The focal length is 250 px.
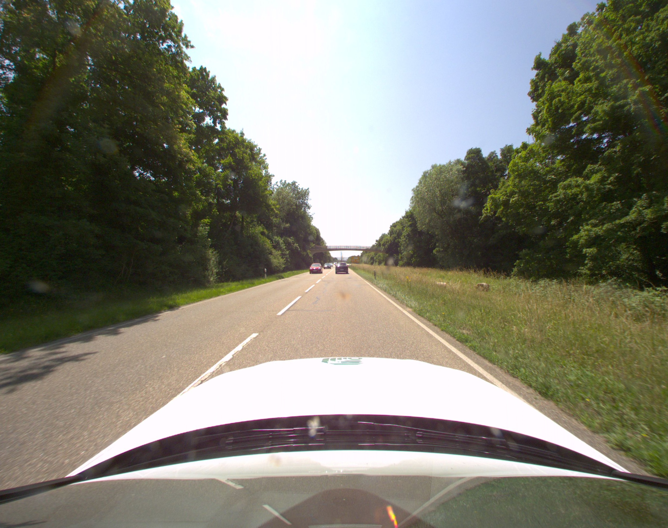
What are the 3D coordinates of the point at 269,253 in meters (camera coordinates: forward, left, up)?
(33.04, 9.18, 1.25)

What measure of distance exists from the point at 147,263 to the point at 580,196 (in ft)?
75.4

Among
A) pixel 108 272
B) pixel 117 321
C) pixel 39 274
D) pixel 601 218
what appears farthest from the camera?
pixel 108 272

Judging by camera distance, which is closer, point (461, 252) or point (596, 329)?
point (596, 329)

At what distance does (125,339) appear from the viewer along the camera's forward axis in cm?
509

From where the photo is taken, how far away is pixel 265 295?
12.0 m

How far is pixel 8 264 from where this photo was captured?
797 centimetres

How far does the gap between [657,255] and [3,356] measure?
2908 cm

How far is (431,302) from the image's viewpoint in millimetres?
9329

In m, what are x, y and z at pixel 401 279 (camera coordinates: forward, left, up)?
(15.97, -4.03, -1.10)

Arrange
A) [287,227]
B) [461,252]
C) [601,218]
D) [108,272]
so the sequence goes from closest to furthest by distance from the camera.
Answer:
[601,218], [108,272], [461,252], [287,227]

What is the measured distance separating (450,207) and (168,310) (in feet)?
96.3

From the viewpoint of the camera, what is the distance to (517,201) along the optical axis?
1610 centimetres

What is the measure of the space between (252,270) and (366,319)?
22916 millimetres

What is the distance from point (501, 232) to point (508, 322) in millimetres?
28630

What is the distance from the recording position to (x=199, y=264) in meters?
19.7

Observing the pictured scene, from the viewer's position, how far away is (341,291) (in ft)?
42.6

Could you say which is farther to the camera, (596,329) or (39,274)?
(39,274)

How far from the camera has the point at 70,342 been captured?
486 centimetres

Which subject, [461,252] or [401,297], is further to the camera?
[461,252]

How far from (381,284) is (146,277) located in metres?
13.1

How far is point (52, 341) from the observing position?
5.01 metres

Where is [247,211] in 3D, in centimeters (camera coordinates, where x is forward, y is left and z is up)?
(2835, 1039, 575)
